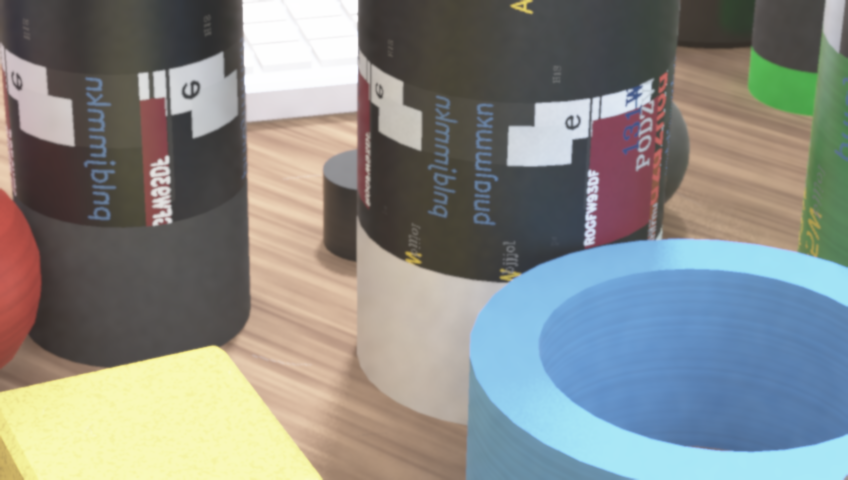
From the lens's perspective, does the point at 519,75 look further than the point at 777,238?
No

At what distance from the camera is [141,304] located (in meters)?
0.506

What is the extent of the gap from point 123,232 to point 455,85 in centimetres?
9.6

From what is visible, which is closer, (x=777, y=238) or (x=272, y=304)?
(x=272, y=304)

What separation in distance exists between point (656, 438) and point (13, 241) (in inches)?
6.28

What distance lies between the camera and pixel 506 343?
43.3 cm

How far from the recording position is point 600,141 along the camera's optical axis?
0.462 metres

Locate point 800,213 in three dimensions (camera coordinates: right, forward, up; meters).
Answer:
(0.111, 0.598, 0.008)

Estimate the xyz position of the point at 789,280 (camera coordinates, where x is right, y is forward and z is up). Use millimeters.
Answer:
(83, 460, -9)

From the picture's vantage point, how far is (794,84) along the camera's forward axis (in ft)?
2.162

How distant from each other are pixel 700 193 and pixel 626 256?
5.75 inches

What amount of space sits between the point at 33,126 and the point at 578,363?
5.64 inches

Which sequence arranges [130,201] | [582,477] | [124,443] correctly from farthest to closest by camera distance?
1. [130,201]
2. [124,443]
3. [582,477]

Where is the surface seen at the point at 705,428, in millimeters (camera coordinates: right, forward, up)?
(67, 483, -45)

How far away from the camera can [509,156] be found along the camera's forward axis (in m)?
0.458

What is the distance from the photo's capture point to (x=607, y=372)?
0.471 m

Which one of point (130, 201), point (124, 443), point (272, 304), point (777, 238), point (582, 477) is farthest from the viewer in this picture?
point (777, 238)

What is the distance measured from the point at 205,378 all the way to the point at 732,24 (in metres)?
0.311

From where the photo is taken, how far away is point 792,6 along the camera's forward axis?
64.9 cm

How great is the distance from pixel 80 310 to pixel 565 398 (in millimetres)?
149

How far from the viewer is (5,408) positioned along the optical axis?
44.5cm

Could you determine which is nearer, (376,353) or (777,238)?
(376,353)

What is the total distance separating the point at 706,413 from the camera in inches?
18.96
